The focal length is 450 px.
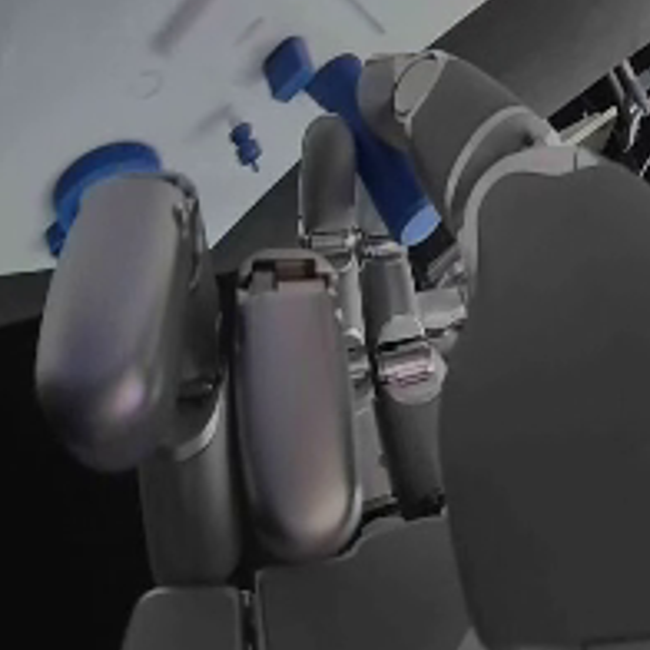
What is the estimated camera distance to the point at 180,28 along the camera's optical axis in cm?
17.3

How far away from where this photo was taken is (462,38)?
0.29m

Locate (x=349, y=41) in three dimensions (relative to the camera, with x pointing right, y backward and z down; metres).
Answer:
(0.008, -0.233, -0.126)

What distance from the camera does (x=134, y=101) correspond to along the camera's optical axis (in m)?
0.20

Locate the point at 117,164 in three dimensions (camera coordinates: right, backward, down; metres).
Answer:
(-0.106, -0.213, -0.059)

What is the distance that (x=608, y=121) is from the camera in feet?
4.09

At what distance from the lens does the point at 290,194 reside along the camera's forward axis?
409mm

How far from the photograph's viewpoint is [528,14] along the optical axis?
0.982 ft

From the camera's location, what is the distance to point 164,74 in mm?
192

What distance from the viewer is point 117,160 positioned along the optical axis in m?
0.22

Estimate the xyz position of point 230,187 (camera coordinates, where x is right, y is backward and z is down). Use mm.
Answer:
(-70, -321, -76)

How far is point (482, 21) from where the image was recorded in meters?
0.28
